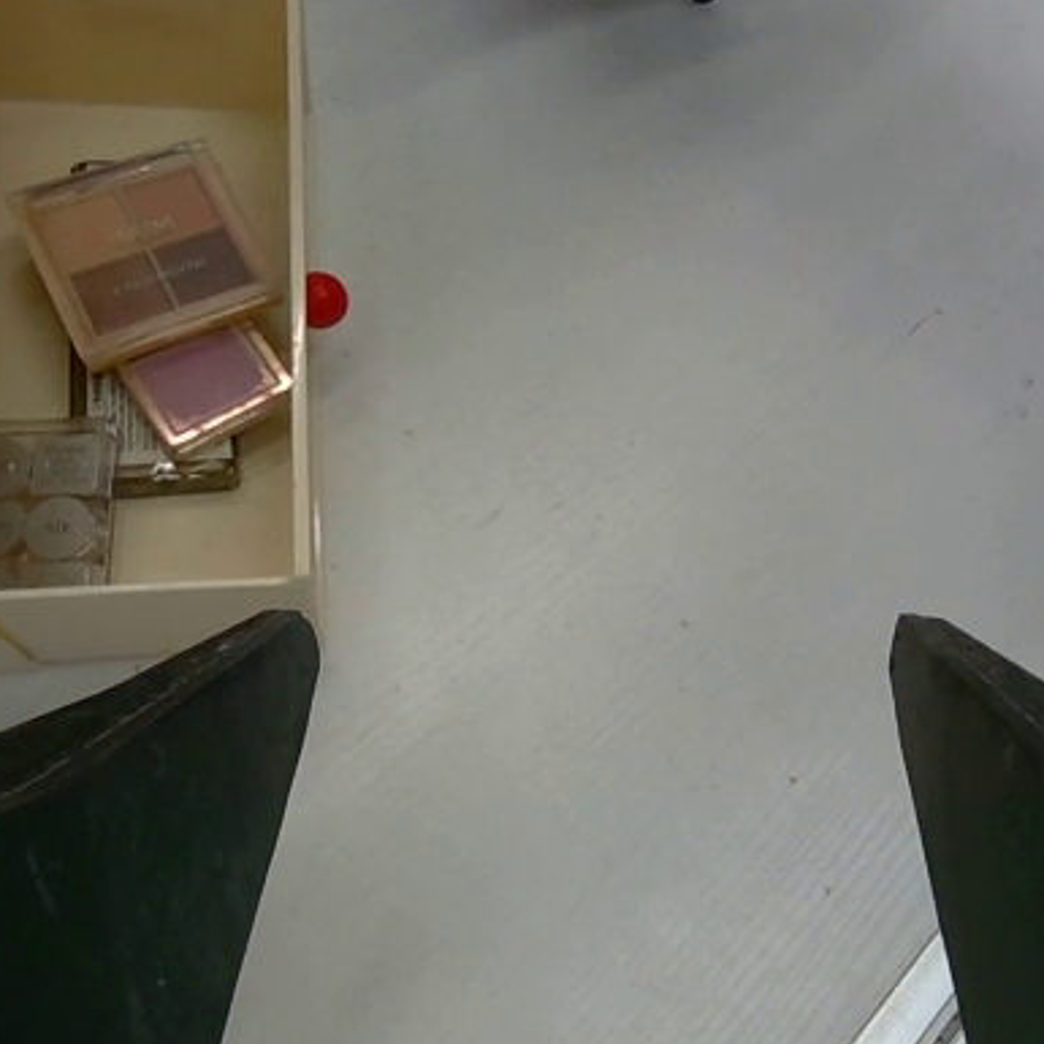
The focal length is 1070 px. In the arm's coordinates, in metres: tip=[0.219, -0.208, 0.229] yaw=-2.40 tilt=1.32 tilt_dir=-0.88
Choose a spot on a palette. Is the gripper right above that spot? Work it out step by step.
Palette: pixel (142, 239)
Spot straight below the gripper: (480, 847)
Offset right in the picture ≈ -0.130 m
Offset up in the picture ≈ 0.185 m
Picture right, in the arm's axes = (cos(yaw), sin(yaw)) = (cos(-2.40), sin(-2.40)) = (-0.737, -0.675)
Picture up, in the arm's axes = (-sin(yaw), cos(yaw)) = (0.675, -0.737)
Move = offset right × picture right + offset up × picture up = -0.130 × (-0.737, -0.675) + 0.185 × (0.675, -0.737) = (0.221, -0.049) m
Target = tip + move = (0.219, -0.208) + (0.221, -0.049) = (0.440, -0.257) m
Length of the move = √(0.221² + (-0.049)²) = 0.226 m
Lined up (within 0.02 m)? 0.226 ≥ 0.02, so no
